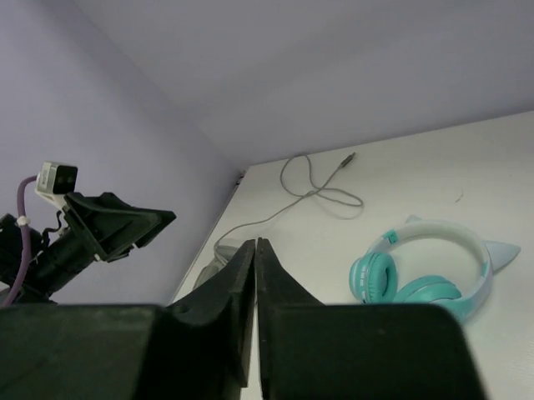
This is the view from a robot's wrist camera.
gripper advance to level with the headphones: 10.8 centimeters
